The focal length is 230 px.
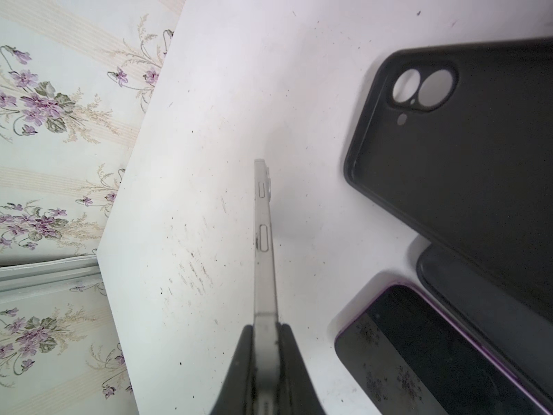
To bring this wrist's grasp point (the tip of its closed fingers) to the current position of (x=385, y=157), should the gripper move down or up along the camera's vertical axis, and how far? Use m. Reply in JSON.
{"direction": "up", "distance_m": 0.079}

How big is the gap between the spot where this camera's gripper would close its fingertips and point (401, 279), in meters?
0.10

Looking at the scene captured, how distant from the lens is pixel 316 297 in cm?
18.2

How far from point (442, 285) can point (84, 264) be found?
0.64 metres

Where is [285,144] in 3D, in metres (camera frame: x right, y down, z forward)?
(0.007, -0.050, 0.199)

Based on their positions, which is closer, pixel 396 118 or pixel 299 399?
pixel 299 399

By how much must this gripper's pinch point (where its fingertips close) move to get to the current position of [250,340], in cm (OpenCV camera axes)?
(-0.5, -0.7, -1.4)

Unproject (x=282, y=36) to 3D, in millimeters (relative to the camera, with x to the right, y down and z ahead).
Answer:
(5, -139, 201)

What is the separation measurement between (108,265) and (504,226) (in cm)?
56.9

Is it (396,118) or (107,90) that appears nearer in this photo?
(396,118)

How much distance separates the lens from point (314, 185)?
182 mm

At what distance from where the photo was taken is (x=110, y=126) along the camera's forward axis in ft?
1.22

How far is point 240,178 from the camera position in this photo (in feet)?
0.77

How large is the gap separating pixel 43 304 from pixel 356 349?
593 millimetres

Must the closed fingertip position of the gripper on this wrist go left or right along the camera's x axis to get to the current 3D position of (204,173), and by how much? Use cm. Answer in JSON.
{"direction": "left", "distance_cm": 8.0}

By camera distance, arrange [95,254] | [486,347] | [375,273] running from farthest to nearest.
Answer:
[95,254]
[375,273]
[486,347]

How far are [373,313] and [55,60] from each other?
1.467ft

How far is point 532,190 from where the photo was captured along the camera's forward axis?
0.11 m

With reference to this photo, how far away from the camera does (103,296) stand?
0.51m

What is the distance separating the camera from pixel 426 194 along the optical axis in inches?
5.37

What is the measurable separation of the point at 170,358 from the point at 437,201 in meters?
0.35

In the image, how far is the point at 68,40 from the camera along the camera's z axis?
285 mm

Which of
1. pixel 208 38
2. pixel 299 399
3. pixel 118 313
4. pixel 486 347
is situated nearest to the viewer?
pixel 299 399

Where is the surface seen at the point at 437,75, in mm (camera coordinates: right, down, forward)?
(91, -70, 135)

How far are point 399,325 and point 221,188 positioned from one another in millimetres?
192

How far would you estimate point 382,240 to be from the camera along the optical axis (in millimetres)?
154
